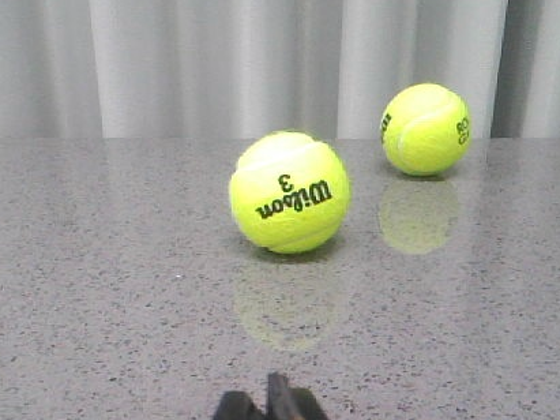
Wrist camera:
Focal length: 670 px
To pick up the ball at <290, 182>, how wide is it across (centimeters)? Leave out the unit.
6.4
